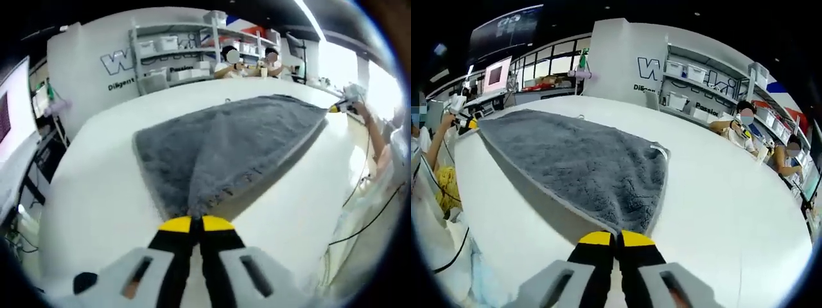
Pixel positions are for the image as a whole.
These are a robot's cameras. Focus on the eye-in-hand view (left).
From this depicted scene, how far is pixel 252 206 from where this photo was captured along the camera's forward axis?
145 mm

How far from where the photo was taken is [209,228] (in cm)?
8.5

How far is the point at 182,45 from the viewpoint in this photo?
7.094 ft

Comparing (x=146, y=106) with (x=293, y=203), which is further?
(x=146, y=106)

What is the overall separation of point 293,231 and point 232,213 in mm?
79

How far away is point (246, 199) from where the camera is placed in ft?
0.49

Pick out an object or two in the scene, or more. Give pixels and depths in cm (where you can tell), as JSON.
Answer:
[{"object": "worktop", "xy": [97, 192], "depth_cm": 18.2}, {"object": "grey towel", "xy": [237, 138]}]

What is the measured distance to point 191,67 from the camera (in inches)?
100.28

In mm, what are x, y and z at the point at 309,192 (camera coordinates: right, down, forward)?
(155, 56, 140)

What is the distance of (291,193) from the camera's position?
14.8 cm

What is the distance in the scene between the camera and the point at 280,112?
0.30 metres

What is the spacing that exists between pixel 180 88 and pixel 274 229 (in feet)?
3.32

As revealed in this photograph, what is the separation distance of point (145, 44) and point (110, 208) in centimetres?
227.8

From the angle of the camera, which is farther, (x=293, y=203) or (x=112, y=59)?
(x=112, y=59)

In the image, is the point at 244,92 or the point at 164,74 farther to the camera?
the point at 164,74

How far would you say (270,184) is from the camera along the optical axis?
0.536 ft

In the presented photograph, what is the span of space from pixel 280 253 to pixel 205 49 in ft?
8.77

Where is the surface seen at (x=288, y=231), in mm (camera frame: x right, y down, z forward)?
(97, 87, 108)
